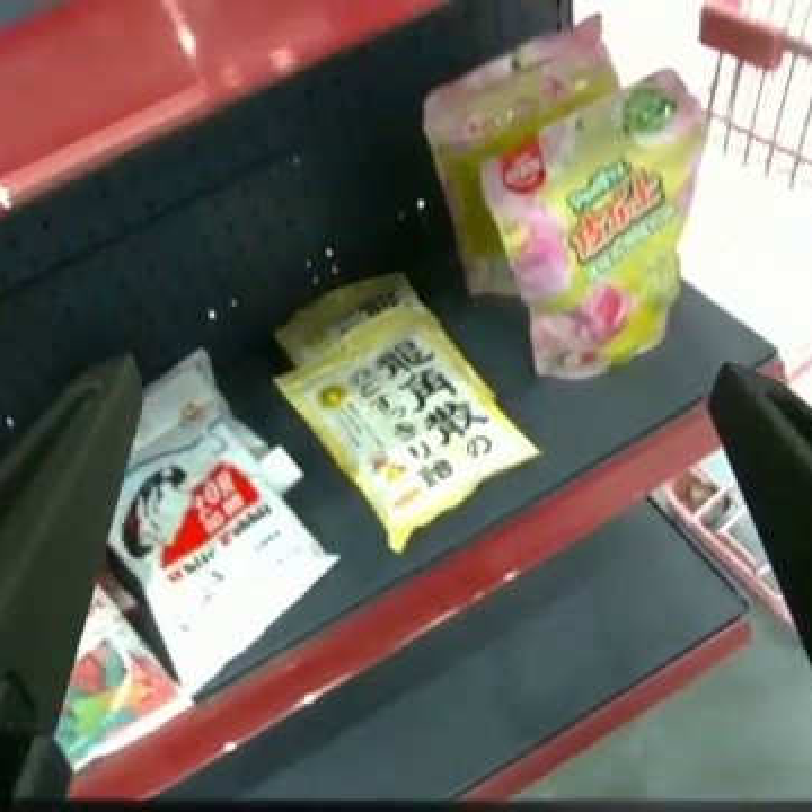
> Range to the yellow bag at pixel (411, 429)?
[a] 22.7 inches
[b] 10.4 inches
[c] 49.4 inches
a
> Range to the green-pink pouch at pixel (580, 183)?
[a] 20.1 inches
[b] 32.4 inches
a
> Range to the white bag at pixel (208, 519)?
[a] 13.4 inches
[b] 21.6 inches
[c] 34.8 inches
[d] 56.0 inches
b
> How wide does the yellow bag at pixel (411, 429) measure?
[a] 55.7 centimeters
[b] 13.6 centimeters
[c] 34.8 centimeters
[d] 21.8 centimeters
b
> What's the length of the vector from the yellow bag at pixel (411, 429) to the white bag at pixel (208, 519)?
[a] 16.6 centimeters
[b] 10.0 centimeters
a
